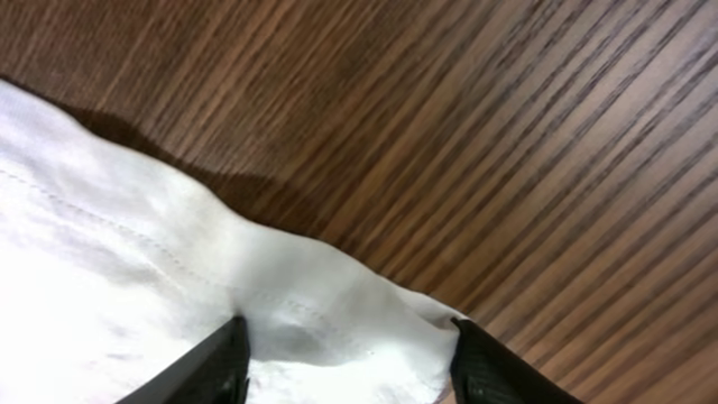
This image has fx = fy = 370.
> Is the gripper more to the left than the white fabric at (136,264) is? Write 1 for yes and 0 for no.
0
> Find the gripper-frame vertical offset from the pointing axis to the white fabric.
Just 19 millimeters up.
